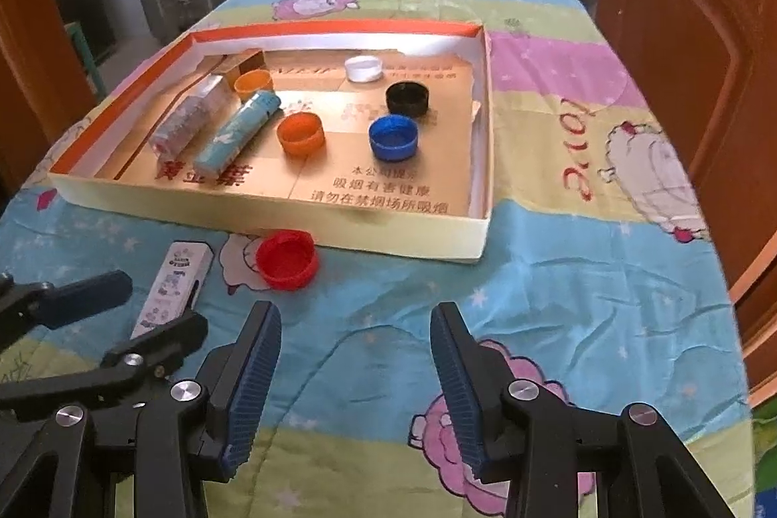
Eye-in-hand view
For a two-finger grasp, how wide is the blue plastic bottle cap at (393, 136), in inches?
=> 1.2 in.
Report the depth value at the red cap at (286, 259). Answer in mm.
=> 205 mm.
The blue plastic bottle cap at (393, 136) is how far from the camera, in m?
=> 0.256 m.
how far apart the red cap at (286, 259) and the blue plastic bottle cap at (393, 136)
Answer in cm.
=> 10.5 cm.
